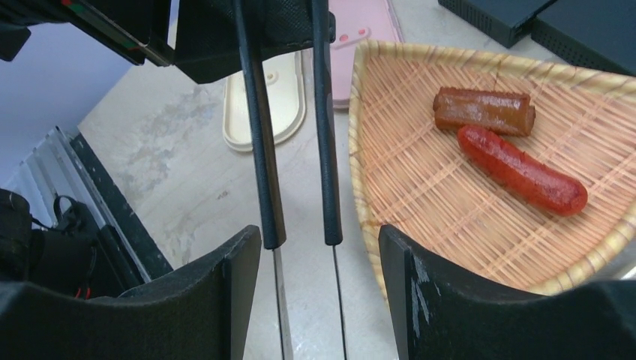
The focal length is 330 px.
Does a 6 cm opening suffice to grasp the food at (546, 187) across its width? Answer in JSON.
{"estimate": true}
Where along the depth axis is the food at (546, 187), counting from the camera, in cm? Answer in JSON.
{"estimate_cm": 20.9}
